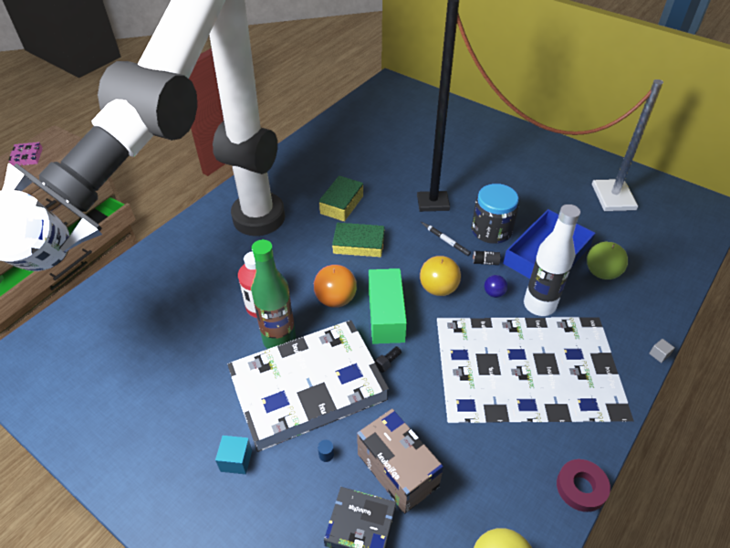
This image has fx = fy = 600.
<question>Does the block @ (x=387, y=306) lie beyond 20 inches of the camera? (Y/N)</question>
<answer>Y.</answer>
<question>Depth to pixel (x=297, y=208), please. Round it.</question>
<answer>Pixel (x=297, y=208) sits about 52 inches away.</answer>
<question>Identify whichever of pixel (x=247, y=163) and pixel (x=219, y=444) lies farther from the camera.</question>
<answer>That would be pixel (x=247, y=163).</answer>
<question>Let me know the depth of the bottle @ (x=271, y=299). Round it.</question>
<answer>38 inches or so.</answer>
<question>How far is the sponge @ (x=359, y=239) from the block @ (x=387, y=306)? Round it.</question>
<answer>Somewhere around 8 inches.</answer>
<question>Check: the bolt @ (x=387, y=359) nearer than 20 inches to camera? (Y/N)</question>
<answer>N.</answer>
